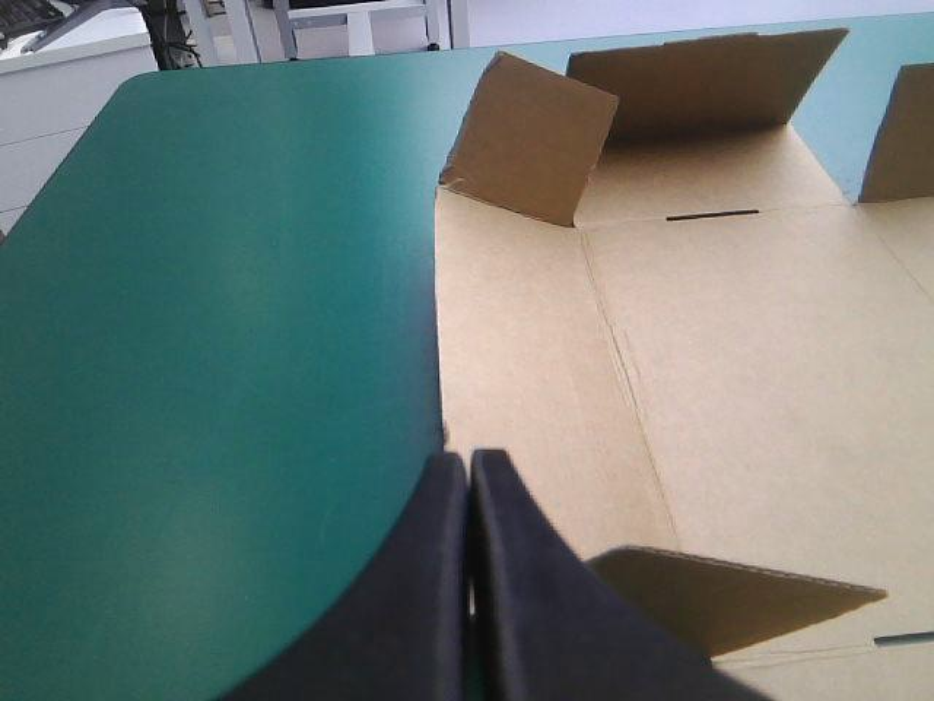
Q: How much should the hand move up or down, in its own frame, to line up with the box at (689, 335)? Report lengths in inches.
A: Move 3.1 inches down.
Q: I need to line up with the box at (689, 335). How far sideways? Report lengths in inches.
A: Close to 4.9 inches right.
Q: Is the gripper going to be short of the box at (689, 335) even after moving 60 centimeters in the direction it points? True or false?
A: False.
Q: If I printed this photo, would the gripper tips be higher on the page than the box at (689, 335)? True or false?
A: False.
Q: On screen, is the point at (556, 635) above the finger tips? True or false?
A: False.
